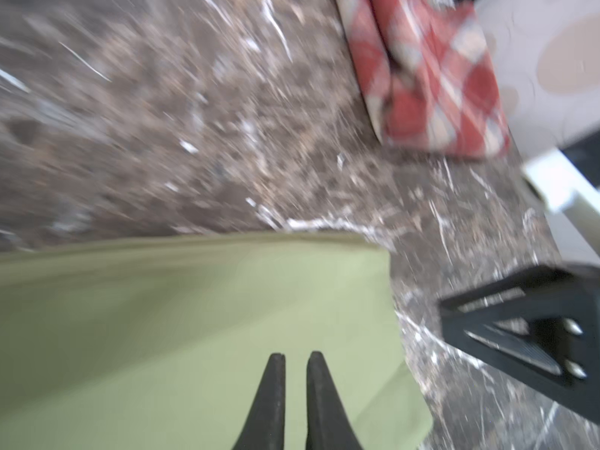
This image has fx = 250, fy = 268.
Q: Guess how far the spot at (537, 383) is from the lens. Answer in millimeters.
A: Looks like 148 millimeters.
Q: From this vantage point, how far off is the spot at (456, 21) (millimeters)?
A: Around 344 millimeters.
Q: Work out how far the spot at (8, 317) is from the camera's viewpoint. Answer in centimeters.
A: Its depth is about 10.7 centimeters.
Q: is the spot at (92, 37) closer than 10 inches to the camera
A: Yes.
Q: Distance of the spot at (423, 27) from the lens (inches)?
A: I'd say 12.5 inches.
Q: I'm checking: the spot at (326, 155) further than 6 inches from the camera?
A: Yes.
